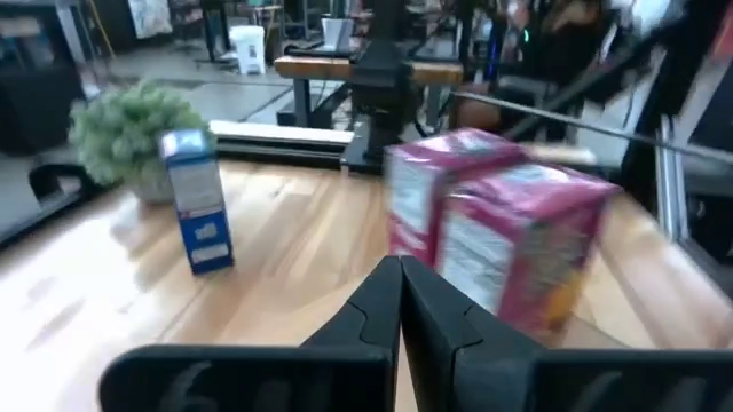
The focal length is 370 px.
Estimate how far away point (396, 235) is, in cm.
24.2
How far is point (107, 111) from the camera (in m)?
0.420
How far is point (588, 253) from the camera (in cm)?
19.4
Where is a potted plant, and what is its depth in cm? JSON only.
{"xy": [120, 121], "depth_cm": 41.7}
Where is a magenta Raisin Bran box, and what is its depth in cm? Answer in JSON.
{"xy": [431, 161], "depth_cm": 20.1}
